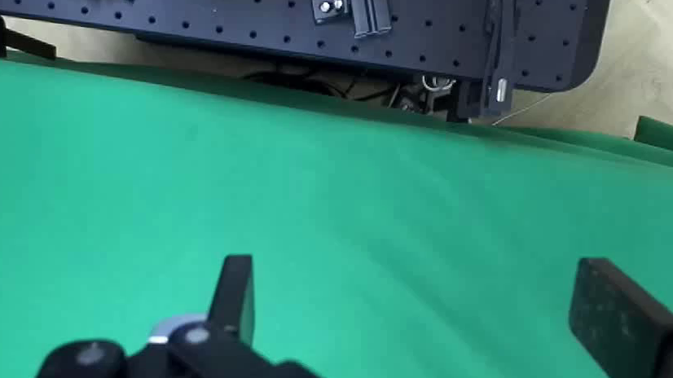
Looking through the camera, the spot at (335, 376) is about 22.4 inches away.
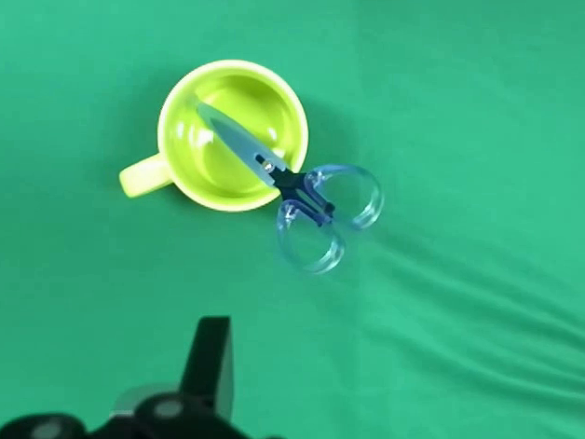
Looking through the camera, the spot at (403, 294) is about 20.0 inches away.
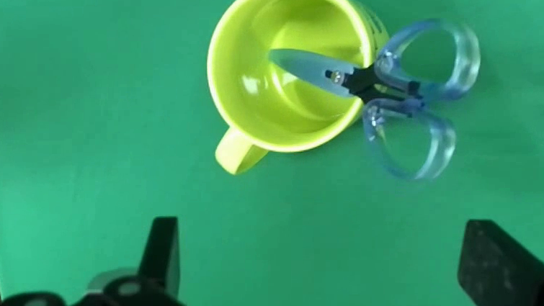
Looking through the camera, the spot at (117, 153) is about 16.8 inches away.
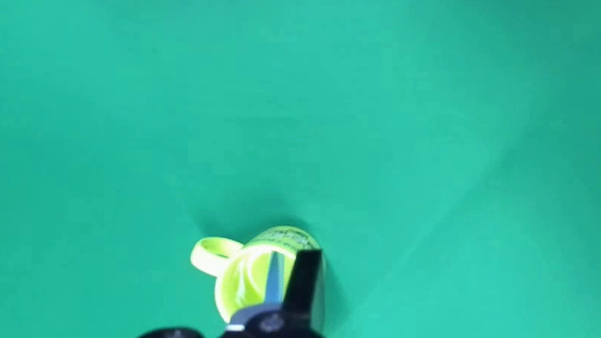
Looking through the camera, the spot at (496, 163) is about 20.6 inches away.
